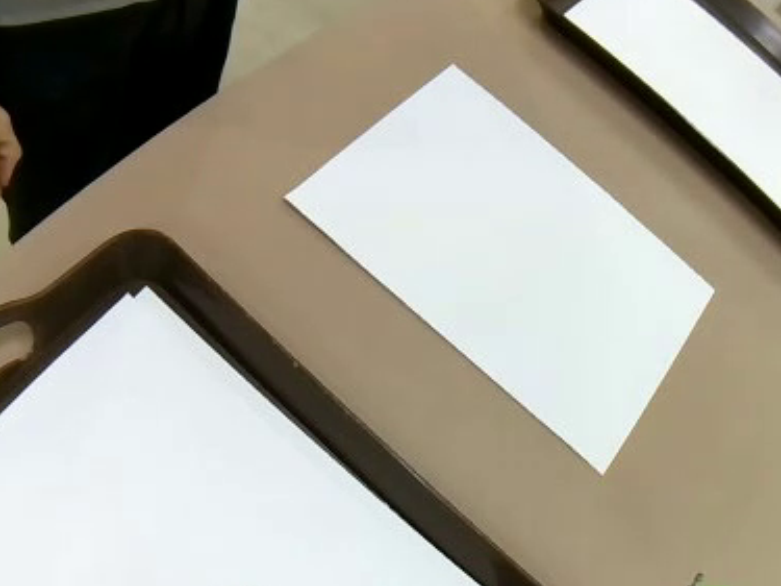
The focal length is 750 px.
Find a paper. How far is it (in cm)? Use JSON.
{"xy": [519, 259], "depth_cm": 55.4}
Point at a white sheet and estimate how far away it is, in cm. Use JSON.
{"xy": [638, 15], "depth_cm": 71.5}
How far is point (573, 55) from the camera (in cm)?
66.3
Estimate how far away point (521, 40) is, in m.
0.646
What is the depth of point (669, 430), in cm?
54.8
